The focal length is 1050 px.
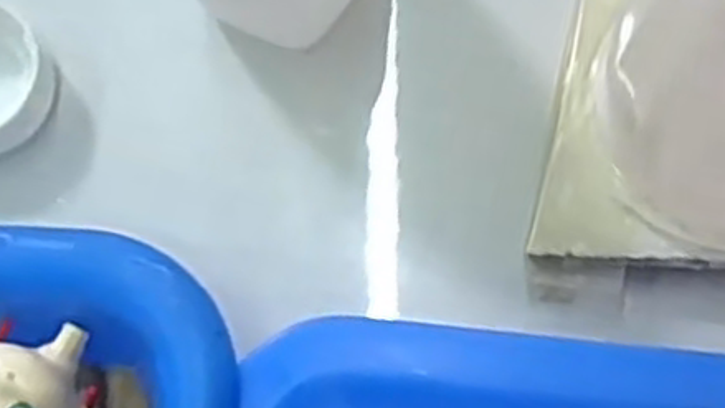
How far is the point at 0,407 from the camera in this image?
0.554 ft

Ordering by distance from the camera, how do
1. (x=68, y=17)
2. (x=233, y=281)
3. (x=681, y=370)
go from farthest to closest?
(x=68, y=17) → (x=233, y=281) → (x=681, y=370)

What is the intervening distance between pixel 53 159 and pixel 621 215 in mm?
111

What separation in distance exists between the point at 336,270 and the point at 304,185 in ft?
0.063

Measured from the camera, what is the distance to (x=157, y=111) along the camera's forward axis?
8.47 inches

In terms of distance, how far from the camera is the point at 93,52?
0.222m

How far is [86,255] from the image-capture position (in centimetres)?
17.8

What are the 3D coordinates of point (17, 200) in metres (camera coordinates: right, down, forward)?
(-0.066, -0.001, 0.210)

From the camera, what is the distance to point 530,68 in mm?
210

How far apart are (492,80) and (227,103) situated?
0.177 feet

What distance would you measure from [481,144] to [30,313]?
88mm

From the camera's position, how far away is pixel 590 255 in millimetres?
188

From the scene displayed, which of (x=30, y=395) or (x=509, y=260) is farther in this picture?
(x=509, y=260)

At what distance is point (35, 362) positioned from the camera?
0.567 ft

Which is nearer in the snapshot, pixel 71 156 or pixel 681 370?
pixel 681 370

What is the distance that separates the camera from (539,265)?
0.190 meters

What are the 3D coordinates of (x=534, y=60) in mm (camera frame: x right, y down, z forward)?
(35, -29, 211)

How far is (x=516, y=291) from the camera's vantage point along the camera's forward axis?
196 millimetres

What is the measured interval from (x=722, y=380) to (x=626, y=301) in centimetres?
3.5

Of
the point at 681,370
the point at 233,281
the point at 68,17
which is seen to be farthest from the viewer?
the point at 68,17

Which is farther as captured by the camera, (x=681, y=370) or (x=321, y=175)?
(x=321, y=175)

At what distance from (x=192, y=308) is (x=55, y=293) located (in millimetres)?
24

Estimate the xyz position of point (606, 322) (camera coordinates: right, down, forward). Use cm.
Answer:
(4.6, 2.2, 19.4)
